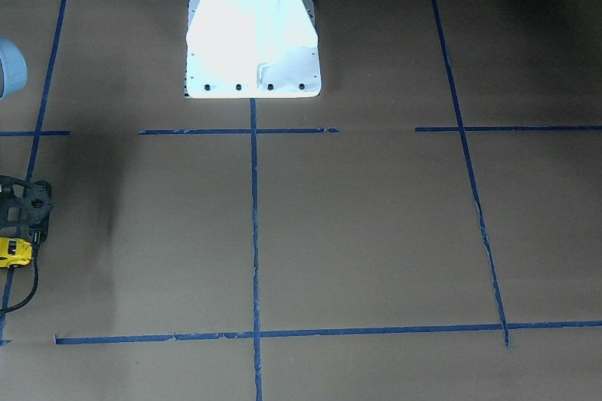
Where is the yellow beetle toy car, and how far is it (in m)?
(8, 252), 0.840 m
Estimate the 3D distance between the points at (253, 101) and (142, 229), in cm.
33.7
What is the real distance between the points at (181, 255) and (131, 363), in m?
0.192
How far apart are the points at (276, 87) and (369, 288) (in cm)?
44.4
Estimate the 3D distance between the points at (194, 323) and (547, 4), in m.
1.046
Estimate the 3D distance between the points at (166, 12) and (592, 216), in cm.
93.5
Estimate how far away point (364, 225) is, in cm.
92.2
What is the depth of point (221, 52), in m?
1.051
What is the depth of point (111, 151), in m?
0.963
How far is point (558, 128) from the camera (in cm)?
102.5
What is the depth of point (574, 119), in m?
1.037
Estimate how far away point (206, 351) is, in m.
0.817
